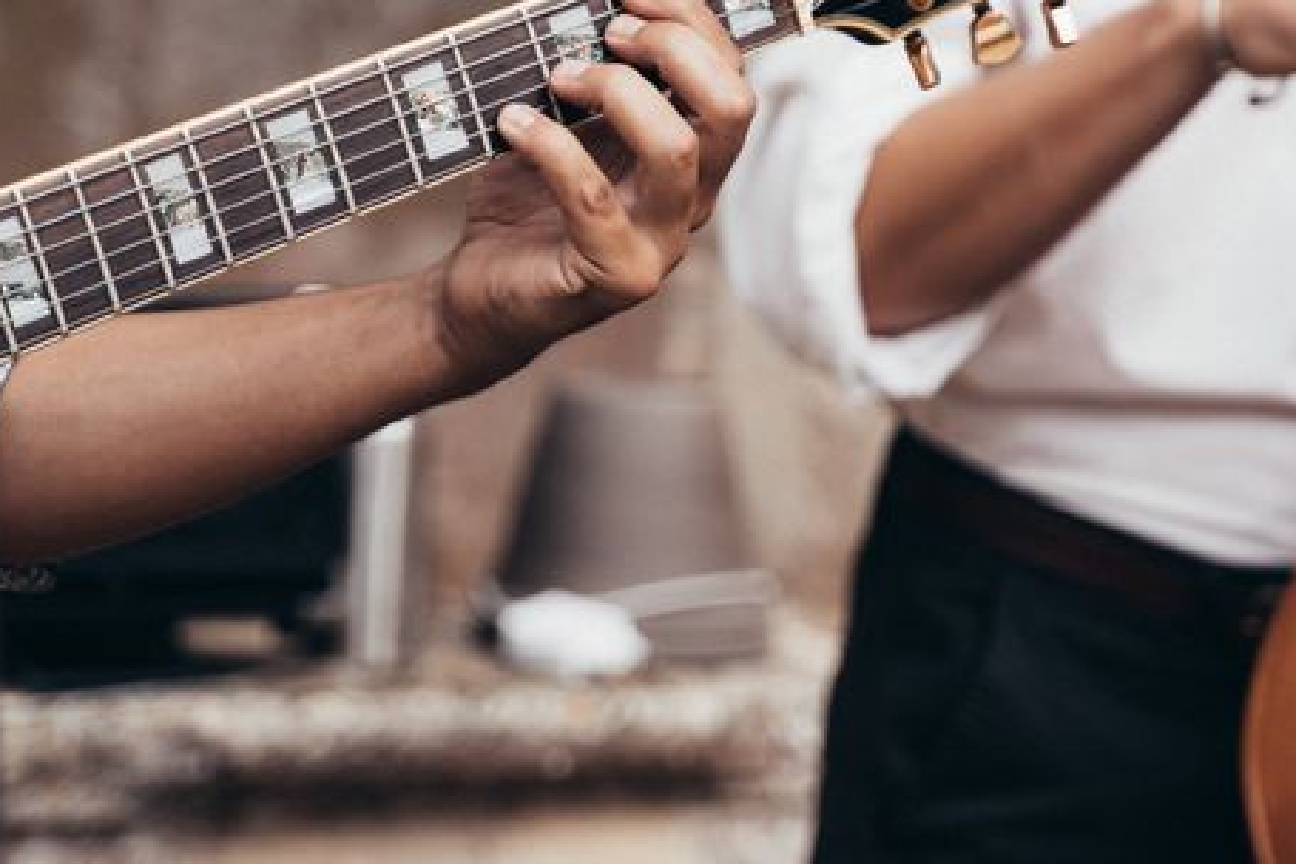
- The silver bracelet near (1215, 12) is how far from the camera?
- Looks like 216.6 cm.
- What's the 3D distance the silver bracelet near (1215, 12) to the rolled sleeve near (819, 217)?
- 27.7 cm or so.
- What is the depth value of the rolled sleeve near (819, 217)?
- About 230.5 cm.
